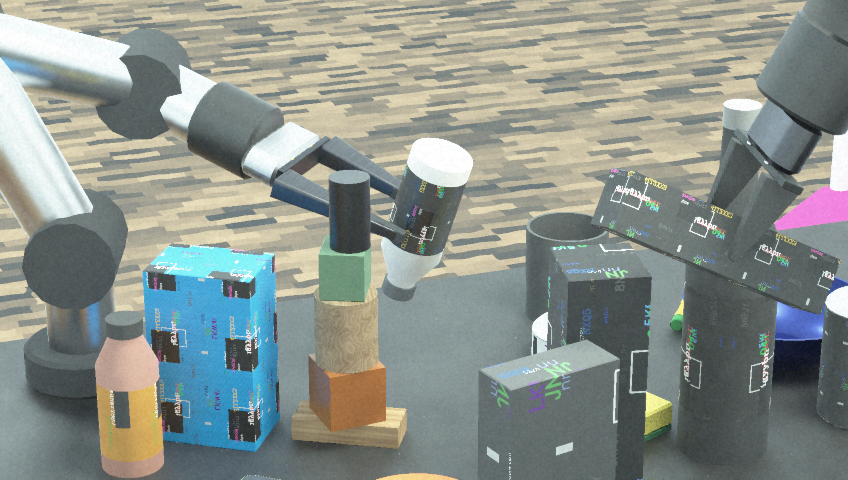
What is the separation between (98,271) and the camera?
1.690m

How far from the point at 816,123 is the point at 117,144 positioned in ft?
10.999

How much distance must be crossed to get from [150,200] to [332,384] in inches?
104.84

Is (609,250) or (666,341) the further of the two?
(666,341)

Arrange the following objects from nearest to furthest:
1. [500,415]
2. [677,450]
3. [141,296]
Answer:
[500,415], [677,450], [141,296]

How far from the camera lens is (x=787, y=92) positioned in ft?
4.472

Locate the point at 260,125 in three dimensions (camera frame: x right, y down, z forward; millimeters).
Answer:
(-146, -102, 1738)

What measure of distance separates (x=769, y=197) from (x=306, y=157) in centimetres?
51.1

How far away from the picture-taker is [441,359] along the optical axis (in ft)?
5.924

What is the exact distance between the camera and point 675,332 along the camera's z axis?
1.861 meters

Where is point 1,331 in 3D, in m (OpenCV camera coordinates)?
(-0.776, 0.168, 3.578)

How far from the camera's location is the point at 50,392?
1728 mm

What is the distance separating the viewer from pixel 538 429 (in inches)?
53.54

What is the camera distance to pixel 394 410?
5.454 feet

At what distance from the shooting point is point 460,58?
205.52 inches

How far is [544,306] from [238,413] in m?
0.373
